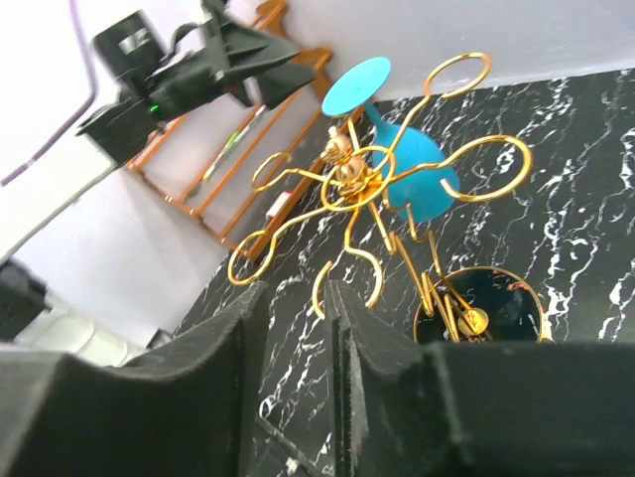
### The spot at pixel (381, 412) or the spot at pixel (320, 51): which one is farther away from the camera?
It would be the spot at pixel (320, 51).

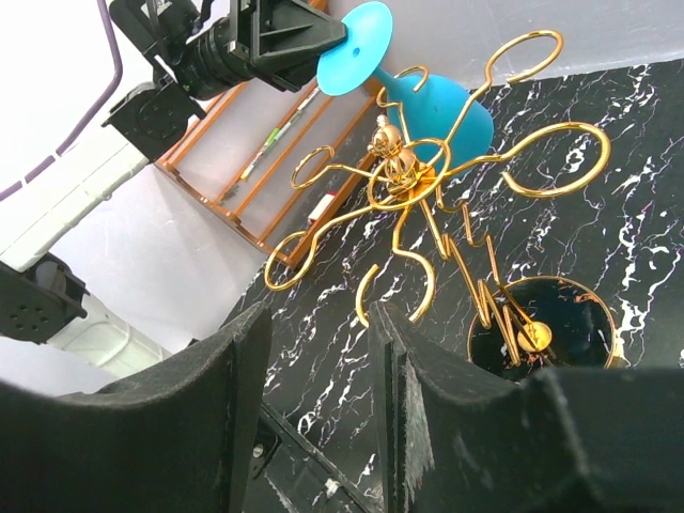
### The spot at pixel (208, 462) or the spot at pixel (139, 333): which one is farther away from the camera?
It would be the spot at pixel (139, 333).

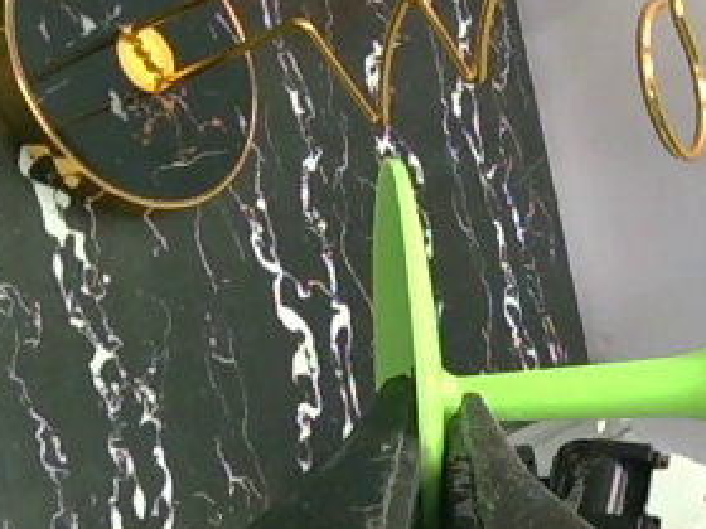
### The spot at pixel (371, 1) or the spot at pixel (210, 147): which one is farther away from the camera?
It would be the spot at pixel (371, 1).

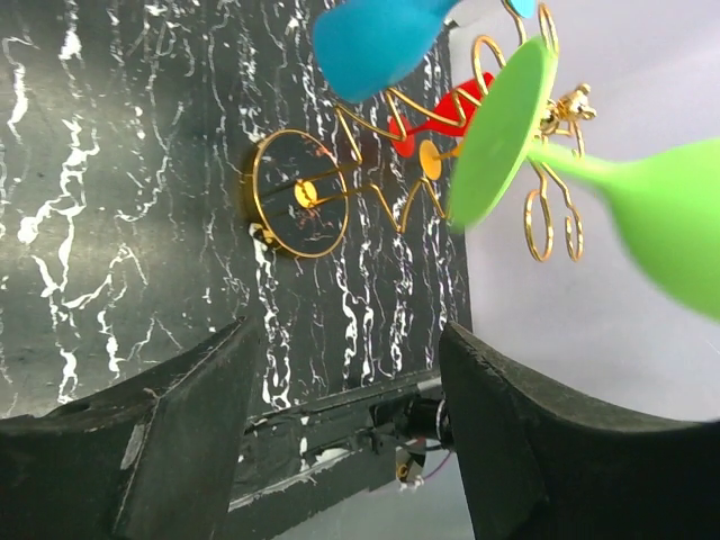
### The spot at pixel (185, 167) or the spot at pixel (439, 447): which one is farther away from the camera?
It would be the spot at pixel (439, 447).

